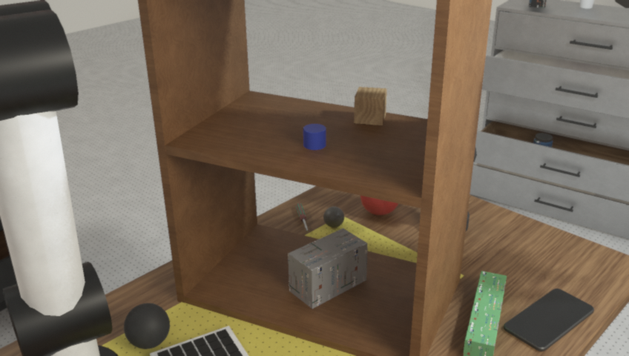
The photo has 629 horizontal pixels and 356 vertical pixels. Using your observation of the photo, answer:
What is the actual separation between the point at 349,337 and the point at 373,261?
21.3cm

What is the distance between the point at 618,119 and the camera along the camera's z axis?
8.473 ft

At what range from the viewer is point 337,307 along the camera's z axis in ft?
3.608

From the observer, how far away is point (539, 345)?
3.362 ft

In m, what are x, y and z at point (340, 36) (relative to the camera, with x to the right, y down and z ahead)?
(0.202, -1.118, 5.232)

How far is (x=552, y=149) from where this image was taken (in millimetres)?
2641

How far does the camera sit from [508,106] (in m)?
2.818

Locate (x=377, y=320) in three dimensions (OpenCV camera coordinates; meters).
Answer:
(0.103, 0.231, 1.069)

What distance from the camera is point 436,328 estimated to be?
3.457 ft

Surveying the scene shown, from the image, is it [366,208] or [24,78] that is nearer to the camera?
[24,78]

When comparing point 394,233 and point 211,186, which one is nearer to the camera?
point 211,186

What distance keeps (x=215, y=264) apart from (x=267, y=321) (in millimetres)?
188

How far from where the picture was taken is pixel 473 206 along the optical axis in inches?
55.82

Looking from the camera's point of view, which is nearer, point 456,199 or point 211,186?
point 456,199

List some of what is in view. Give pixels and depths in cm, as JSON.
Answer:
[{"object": "phone", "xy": [548, 319], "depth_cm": 107.9}, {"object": "screwdriver", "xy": [302, 214], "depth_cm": 136.5}]

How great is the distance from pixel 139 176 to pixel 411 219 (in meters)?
2.059

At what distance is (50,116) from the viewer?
2.287 feet

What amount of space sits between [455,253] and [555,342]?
8.11 inches
